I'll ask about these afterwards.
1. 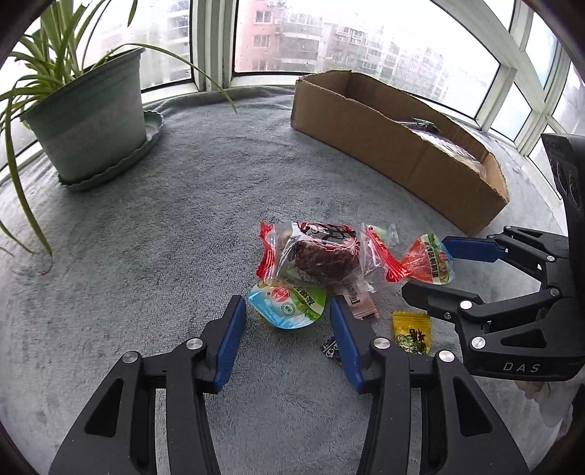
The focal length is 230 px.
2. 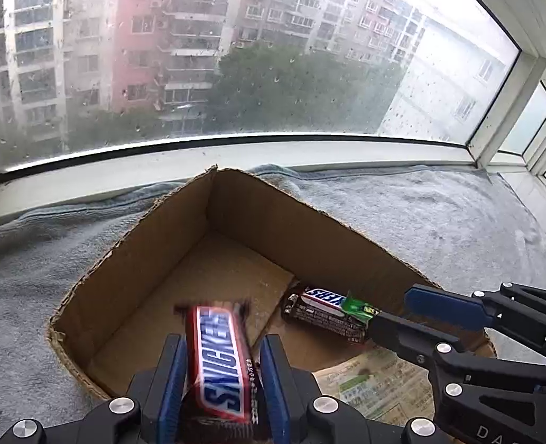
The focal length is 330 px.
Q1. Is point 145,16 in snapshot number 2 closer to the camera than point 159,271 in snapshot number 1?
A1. no

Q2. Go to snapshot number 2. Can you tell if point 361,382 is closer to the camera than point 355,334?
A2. yes

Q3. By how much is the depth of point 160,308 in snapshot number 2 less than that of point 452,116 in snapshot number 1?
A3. 25.0 cm

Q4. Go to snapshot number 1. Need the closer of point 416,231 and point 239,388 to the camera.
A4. point 239,388

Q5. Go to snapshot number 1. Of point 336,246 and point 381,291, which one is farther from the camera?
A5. point 381,291

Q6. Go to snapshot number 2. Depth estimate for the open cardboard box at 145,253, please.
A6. 18.4 cm

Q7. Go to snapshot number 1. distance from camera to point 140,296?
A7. 11.7 cm

